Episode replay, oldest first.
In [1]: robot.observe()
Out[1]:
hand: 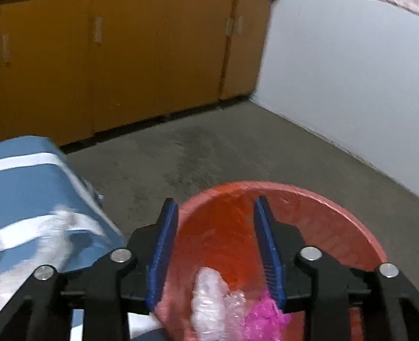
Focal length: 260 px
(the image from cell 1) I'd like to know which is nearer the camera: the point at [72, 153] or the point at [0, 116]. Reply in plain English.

Of the two, the point at [72, 153] and the point at [0, 116], the one nearest the camera is the point at [0, 116].

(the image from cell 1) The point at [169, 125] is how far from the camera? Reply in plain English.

The photo places the point at [169, 125] at a depth of 141.9 cm.

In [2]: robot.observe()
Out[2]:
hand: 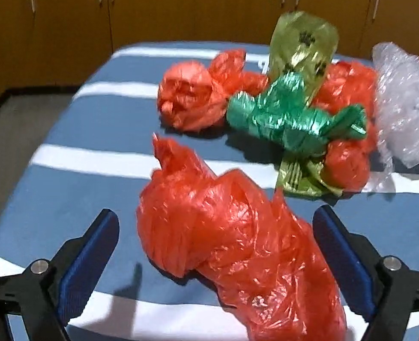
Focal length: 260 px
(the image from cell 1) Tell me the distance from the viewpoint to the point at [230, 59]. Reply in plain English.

Relative to the camera, the point at [230, 59] sits at a depth of 144.0 cm.

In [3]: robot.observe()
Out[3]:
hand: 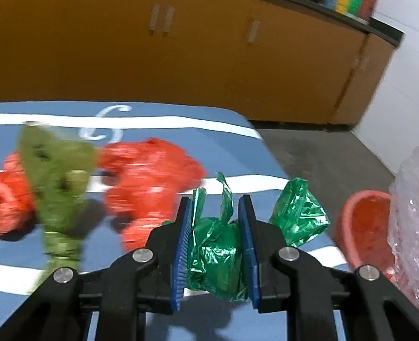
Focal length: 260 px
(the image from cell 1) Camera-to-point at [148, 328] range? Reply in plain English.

Seen from the camera, the point at [148, 328] lies at a depth of 19.2 cm.

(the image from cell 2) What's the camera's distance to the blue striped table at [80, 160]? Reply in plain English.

The estimated depth of the blue striped table at [80, 160] from the camera is 23.1 cm.

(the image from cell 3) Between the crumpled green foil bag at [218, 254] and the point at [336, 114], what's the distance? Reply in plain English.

Measured point to point, the crumpled green foil bag at [218, 254] and the point at [336, 114] are 173.1 cm apart.

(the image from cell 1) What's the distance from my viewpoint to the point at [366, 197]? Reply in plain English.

The point at [366, 197] appears at a camera distance of 112.2 cm.

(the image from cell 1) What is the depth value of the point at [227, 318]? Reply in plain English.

The camera is separated from the point at [227, 318] by 36.3 cm.

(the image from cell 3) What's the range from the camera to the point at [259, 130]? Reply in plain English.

The point at [259, 130] has a depth from the camera of 146.3 cm.

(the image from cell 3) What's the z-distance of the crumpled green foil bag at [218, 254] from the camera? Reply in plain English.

Relative to the camera, the crumpled green foil bag at [218, 254] sits at a depth of 10.4 cm.

